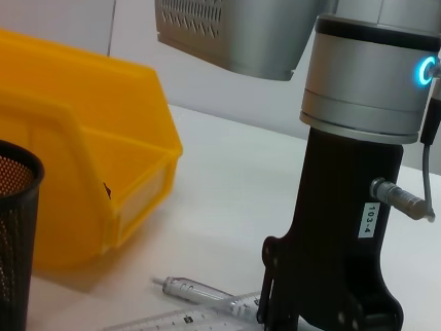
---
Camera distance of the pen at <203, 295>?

41.3cm

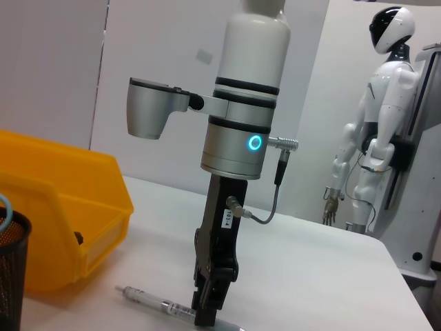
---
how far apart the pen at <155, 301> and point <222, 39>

51.6cm

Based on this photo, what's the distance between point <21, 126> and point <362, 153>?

163.5cm

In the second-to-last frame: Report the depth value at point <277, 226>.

54.9cm

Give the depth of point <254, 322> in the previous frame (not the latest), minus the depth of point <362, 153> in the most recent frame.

-165.6cm

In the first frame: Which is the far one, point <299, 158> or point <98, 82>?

point <299, 158>

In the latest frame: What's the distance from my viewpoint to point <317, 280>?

56.5cm

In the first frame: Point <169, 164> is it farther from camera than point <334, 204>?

yep

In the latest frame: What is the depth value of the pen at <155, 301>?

42.1cm

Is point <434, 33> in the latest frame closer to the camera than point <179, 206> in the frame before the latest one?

nope

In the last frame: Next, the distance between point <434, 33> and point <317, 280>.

220.2cm

